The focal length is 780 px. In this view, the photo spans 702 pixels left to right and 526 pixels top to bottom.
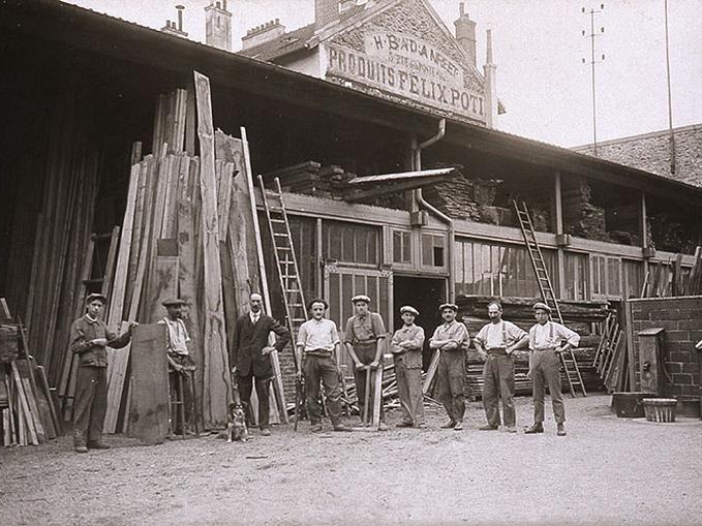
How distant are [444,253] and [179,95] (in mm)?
6644

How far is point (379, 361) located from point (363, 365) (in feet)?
0.89

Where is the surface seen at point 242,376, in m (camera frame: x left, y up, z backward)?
(1.42, -1.49, -10.11)

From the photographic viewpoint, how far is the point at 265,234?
12847mm

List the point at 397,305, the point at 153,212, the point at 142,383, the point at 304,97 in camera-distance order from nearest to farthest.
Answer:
1. the point at 142,383
2. the point at 153,212
3. the point at 304,97
4. the point at 397,305

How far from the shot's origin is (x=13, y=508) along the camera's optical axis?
5836 millimetres

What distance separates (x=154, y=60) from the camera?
1132 cm

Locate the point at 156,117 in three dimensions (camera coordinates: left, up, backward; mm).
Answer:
(3043, 2282, -12095)

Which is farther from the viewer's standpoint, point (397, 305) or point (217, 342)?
point (397, 305)

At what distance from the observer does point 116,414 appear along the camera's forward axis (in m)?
10.1

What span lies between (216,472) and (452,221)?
1003 cm

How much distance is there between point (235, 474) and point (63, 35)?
6.53m

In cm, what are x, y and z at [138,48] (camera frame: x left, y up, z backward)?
(306, 309, -1110)

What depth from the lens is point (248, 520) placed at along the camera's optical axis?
5.38 m

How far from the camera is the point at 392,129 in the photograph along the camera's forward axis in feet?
51.9

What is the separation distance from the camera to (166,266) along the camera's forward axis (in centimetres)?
1042

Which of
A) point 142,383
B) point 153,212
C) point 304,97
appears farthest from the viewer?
point 304,97

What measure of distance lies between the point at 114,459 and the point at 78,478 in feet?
3.31

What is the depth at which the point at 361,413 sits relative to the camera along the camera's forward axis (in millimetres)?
11269

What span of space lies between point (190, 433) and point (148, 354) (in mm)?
1280

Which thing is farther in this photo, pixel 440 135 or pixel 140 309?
pixel 440 135

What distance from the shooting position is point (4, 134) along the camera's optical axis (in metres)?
13.8

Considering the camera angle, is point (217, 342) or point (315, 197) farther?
point (315, 197)
